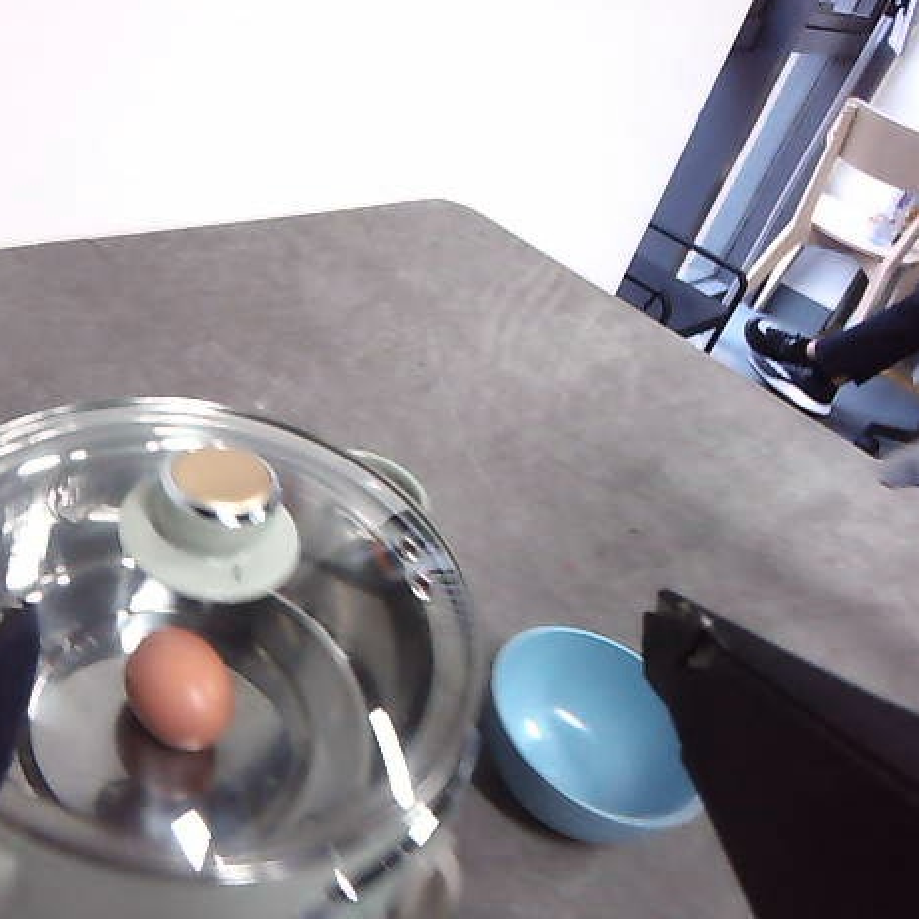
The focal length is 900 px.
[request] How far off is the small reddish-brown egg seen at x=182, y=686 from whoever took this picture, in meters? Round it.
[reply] 0.39 meters or so.
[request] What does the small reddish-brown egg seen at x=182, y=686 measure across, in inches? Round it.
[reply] That'd be about 2 inches.
